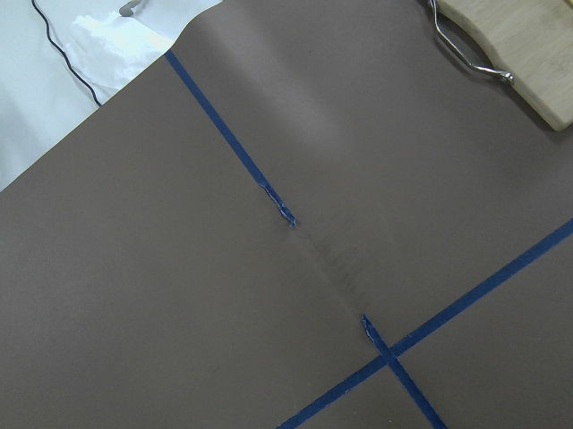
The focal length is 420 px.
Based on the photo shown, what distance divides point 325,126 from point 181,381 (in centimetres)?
29.3

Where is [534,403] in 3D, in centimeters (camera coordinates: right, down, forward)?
(20.4, 15.4, 34.1)

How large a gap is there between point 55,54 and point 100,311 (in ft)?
1.44

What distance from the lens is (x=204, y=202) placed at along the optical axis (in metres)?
0.44

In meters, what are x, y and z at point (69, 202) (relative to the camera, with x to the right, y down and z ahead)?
(-0.249, -0.017, 0.476)

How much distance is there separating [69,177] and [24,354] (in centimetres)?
20.4

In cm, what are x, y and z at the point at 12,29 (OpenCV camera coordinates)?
(-45.1, -31.0, 68.0)

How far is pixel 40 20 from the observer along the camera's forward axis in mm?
671

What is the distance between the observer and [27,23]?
675 mm

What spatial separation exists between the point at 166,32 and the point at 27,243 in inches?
13.72

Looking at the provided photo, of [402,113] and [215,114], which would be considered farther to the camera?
[215,114]

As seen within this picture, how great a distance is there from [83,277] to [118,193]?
0.10 m

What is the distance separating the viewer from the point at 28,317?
46.7 cm

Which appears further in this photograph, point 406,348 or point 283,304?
point 283,304

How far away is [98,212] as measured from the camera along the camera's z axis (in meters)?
0.47

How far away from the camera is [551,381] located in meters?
0.34

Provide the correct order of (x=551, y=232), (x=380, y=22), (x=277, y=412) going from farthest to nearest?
(x=380, y=22), (x=277, y=412), (x=551, y=232)

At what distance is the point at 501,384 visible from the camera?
349mm

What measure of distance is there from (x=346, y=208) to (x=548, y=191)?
0.577ft

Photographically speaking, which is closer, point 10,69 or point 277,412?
point 277,412

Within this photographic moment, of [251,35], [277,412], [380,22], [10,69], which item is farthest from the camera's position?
[10,69]

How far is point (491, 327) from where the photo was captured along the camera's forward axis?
35.7 cm

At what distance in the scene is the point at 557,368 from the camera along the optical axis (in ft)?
1.12
